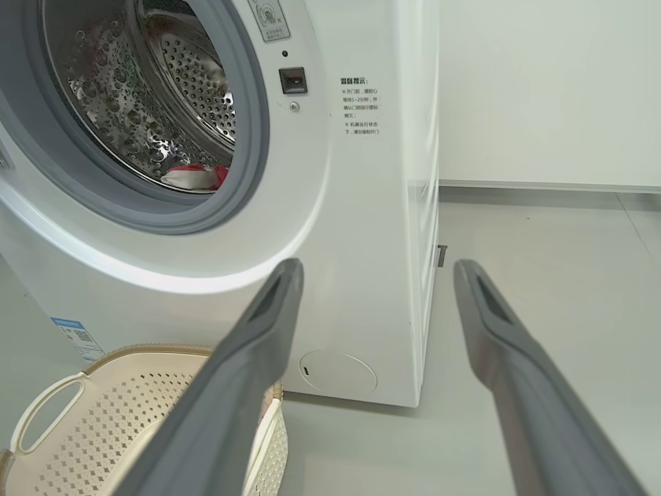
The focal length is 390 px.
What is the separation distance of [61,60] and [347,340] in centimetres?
49.9

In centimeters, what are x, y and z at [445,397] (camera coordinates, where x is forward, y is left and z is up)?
(56.9, -17.4, -22.7)

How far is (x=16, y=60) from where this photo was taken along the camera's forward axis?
1.430ft

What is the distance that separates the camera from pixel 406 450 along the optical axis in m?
0.509

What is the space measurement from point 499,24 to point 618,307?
591 millimetres

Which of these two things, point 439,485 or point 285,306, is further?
point 439,485

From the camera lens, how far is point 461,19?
763 millimetres

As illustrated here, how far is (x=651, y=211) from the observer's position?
888mm

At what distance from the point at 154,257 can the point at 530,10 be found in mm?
793

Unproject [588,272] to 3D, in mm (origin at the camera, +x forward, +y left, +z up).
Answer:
(750, -529, -48)

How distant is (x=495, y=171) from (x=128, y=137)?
0.775m

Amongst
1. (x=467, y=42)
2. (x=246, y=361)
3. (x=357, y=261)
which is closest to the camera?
(x=246, y=361)

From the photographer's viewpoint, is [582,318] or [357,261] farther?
[582,318]

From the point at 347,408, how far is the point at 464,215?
24.32 inches

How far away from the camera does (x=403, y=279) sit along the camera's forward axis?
1.321 feet

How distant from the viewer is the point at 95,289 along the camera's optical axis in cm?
55.1

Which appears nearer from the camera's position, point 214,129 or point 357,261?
point 357,261

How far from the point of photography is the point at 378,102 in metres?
0.306

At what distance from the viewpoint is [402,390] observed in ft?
1.699

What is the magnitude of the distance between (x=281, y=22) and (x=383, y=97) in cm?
9.7

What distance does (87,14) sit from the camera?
1.911ft

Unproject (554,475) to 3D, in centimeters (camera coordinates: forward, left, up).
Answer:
(5.7, -3.6, -3.6)

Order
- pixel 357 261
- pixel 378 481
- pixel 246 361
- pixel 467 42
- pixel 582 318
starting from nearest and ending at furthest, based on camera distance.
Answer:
pixel 246 361
pixel 357 261
pixel 378 481
pixel 582 318
pixel 467 42
